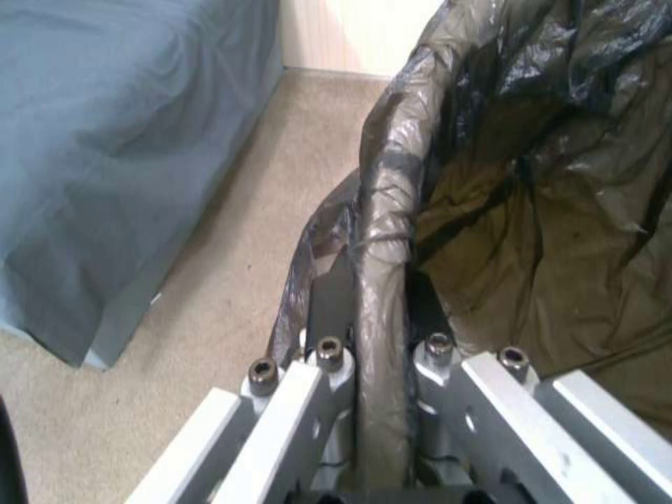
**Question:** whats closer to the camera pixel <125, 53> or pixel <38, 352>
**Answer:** pixel <125, 53>

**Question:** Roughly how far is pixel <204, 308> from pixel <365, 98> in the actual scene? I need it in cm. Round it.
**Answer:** roughly 59 cm

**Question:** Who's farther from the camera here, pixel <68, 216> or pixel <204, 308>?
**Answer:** pixel <204, 308>

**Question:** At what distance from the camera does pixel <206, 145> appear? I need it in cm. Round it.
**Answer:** roughly 61 cm

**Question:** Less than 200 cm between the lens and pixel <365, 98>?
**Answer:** yes

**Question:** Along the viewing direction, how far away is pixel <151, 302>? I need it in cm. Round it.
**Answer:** roughly 66 cm

